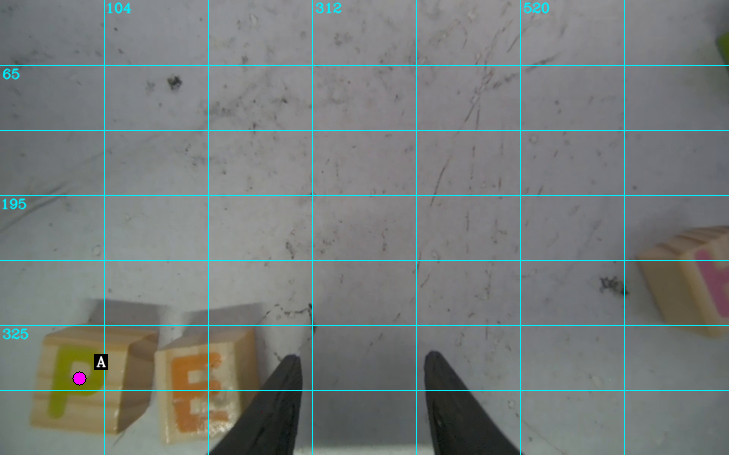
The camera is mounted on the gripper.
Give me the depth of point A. 0.088 m
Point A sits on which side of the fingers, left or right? left
